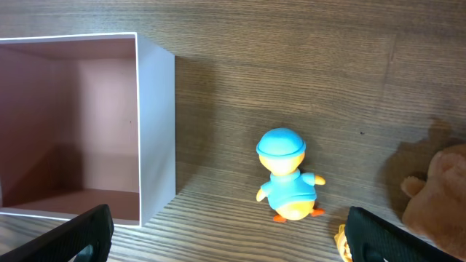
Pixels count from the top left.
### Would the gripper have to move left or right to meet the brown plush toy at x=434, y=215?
Going by the photo, right.

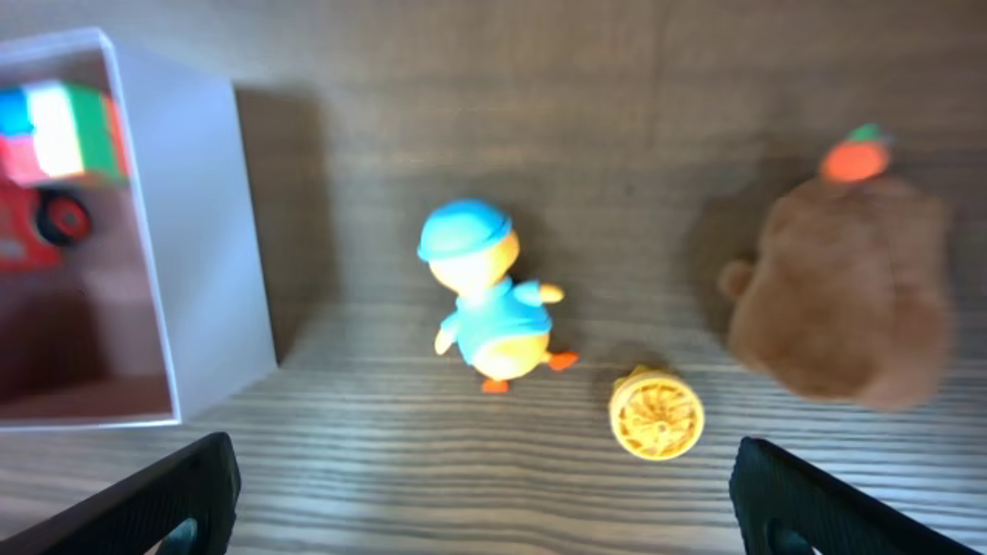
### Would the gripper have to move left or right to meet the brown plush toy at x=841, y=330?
Going by the photo, right.

